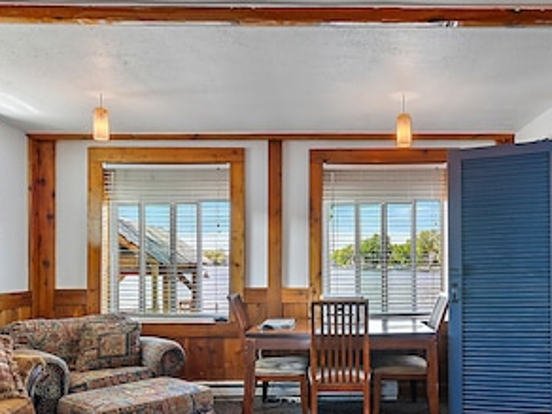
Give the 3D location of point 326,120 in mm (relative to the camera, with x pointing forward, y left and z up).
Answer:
(4559, -416, 676)

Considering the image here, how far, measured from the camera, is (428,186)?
5.02 metres

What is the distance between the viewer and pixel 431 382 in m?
3.69

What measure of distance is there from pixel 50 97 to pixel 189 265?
1.85m

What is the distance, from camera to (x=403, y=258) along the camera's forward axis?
5.01 m

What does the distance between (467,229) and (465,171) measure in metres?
0.42

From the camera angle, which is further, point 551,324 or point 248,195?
point 248,195

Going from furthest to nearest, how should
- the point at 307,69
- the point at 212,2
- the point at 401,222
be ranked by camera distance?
the point at 401,222 → the point at 307,69 → the point at 212,2

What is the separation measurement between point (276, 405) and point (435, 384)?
1.57 metres

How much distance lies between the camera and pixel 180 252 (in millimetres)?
5270

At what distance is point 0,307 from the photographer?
187 inches

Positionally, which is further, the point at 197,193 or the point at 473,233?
the point at 197,193

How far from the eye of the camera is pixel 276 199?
512cm

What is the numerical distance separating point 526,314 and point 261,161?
266 centimetres

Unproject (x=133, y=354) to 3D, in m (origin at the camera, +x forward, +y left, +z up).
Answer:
(4.17, 1.03, -1.09)

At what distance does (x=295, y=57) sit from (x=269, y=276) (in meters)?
2.35

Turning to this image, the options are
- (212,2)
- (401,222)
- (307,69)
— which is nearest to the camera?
(212,2)

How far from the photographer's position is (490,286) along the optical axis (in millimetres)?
3726

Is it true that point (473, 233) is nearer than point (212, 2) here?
No

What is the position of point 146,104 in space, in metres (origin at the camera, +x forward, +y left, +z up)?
(4.28, 0.90, 0.71)

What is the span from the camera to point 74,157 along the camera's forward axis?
538 cm

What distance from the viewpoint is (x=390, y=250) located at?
5030 mm

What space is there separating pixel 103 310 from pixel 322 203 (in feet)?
7.23
